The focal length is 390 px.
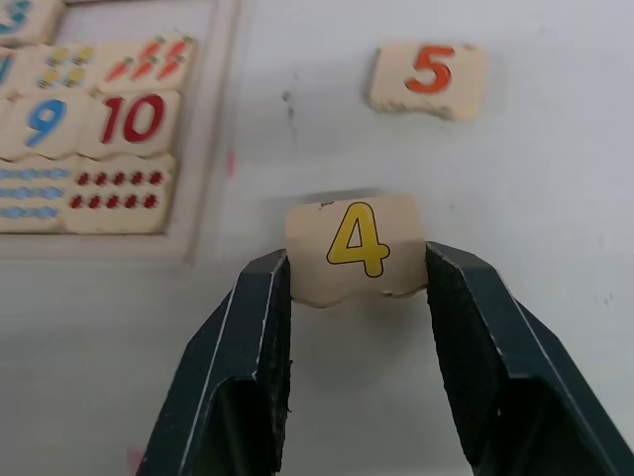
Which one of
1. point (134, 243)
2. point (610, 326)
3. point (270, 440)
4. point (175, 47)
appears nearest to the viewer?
point (270, 440)

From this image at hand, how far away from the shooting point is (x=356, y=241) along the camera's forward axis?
0.324 ft

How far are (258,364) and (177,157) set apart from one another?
9.4 cm

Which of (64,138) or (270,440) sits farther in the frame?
(64,138)

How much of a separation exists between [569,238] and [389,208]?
0.053 metres

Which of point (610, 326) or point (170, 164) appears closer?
point (610, 326)

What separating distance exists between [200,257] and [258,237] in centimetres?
1.9

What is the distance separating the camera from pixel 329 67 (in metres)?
0.142

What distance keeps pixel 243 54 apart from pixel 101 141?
6.2 centimetres

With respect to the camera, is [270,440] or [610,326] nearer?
[270,440]

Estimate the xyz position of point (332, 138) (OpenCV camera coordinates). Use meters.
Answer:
(0.005, -0.032, 0.131)

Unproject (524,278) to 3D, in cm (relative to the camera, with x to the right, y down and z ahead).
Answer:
(5.7, 1.2, 10.6)

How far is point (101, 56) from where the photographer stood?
15.4cm

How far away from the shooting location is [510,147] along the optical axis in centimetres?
12.1

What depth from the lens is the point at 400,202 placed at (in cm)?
10.4

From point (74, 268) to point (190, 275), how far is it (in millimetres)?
40

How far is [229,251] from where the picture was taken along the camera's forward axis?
0.393 feet

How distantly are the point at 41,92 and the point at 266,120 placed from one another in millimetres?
93

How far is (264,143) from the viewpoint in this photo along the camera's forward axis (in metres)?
0.133

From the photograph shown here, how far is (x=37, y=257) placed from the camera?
0.127 meters

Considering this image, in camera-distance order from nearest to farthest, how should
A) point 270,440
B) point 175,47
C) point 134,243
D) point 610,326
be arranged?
point 270,440
point 610,326
point 134,243
point 175,47

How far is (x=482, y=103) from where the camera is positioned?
127mm

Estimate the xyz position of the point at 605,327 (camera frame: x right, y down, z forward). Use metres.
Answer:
(0.074, 0.024, 0.099)
